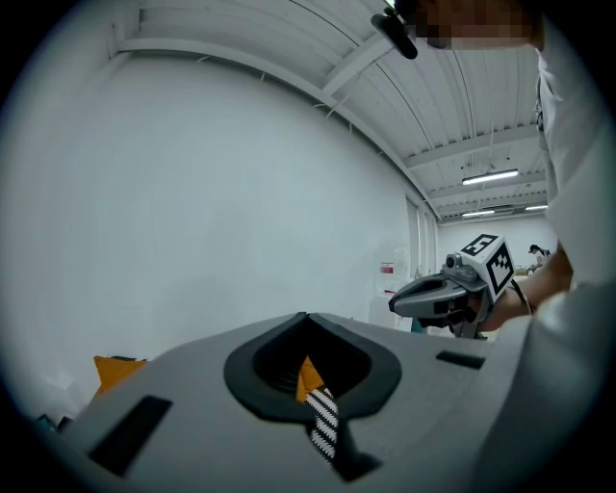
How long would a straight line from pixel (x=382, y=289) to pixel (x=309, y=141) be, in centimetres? 158.4 cm
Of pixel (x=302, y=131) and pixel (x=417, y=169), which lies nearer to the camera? Pixel (x=302, y=131)
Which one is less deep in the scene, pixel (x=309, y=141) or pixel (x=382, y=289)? Pixel (x=309, y=141)
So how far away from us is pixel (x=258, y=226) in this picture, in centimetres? 84.1 cm
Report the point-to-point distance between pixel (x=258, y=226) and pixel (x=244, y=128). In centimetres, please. 72.2 cm
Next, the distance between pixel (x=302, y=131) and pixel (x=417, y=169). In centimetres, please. 294.9 cm
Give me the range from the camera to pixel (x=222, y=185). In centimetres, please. 73.1 cm
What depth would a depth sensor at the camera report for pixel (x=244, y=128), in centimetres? 81.1 cm
